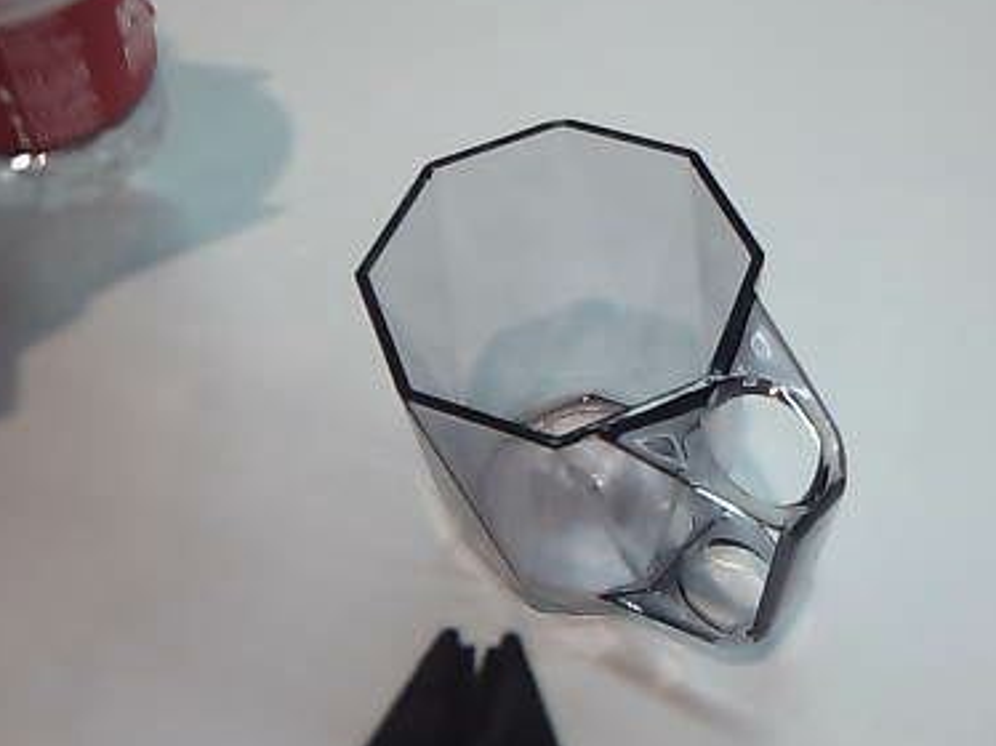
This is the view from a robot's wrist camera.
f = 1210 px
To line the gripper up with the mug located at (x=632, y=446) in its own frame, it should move 0.013 meters right and 0.070 meters down.
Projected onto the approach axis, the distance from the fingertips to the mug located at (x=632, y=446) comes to 0.105 meters.
